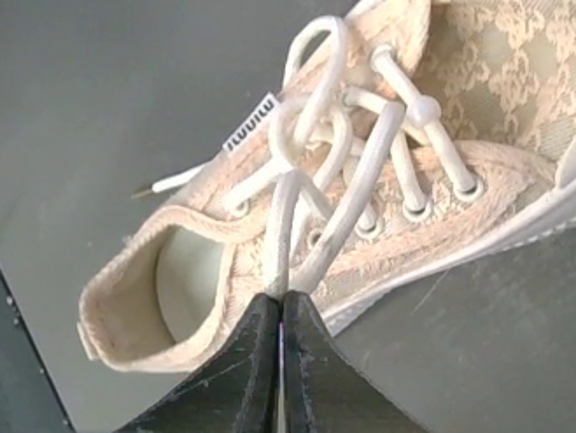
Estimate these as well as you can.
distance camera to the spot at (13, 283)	46.8 cm
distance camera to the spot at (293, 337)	11.6 cm
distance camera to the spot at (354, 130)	20.6 cm
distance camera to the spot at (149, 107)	35.6 cm
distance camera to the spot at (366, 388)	9.5 cm
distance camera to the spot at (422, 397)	27.1 cm
